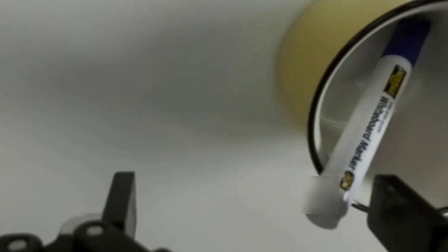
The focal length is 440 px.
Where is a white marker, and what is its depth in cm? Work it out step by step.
Position in the image: (349, 163)
Edge pixels: (352, 113), (385, 128)
Size in pixels = sqrt((385 - 352)^2 + (128 - 113)^2) = 36 px
True size: about 1.4 cm
Distance from the camera = focal length * true size / size in pixels = 440 * 1.4 / 36 = 17.1 cm
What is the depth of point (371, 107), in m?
0.179
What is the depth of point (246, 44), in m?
0.250
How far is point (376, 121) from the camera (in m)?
0.177
